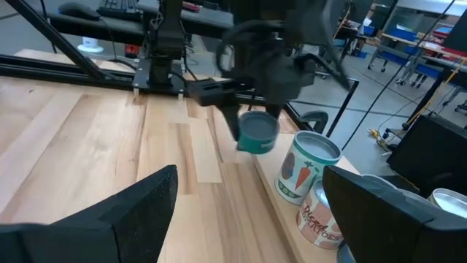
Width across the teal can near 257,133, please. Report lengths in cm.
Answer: 6.0 cm
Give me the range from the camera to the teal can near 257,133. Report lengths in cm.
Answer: 36.1 cm
